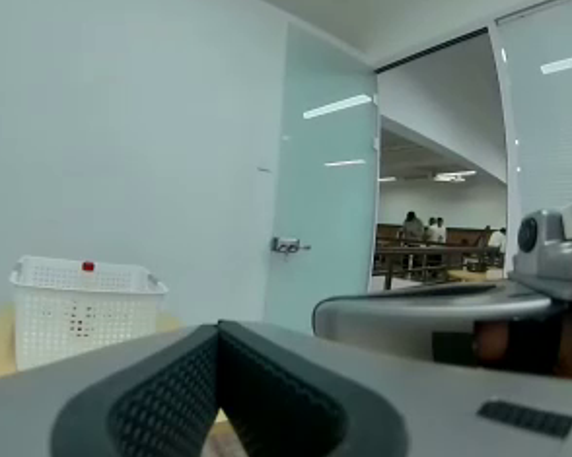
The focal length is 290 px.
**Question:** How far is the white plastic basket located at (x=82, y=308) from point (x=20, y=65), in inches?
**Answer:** 46.1in

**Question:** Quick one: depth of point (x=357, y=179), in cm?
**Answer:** 209.2cm

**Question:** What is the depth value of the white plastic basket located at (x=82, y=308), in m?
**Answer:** 0.527m

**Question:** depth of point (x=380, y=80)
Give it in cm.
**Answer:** 230.1cm

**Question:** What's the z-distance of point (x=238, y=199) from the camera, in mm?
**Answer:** 1585mm

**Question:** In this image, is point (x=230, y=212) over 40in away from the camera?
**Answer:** Yes

